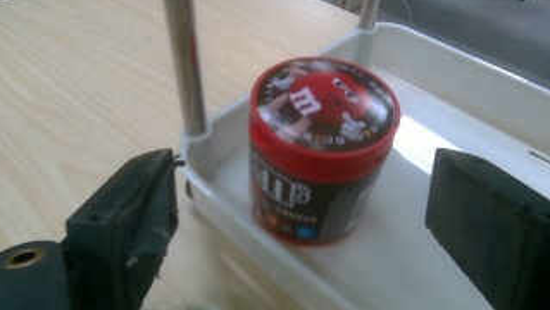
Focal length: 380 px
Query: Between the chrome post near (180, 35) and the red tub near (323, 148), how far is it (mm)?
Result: Approximately 74 mm.
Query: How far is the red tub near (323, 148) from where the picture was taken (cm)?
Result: 14.4 cm or so.
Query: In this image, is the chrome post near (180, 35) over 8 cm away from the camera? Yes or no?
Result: yes
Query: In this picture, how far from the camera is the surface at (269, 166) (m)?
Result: Close to 0.159 m.
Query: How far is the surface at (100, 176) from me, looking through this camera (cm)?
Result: Roughly 26.5 cm.
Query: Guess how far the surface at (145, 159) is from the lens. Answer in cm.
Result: 8.8 cm, roughly.
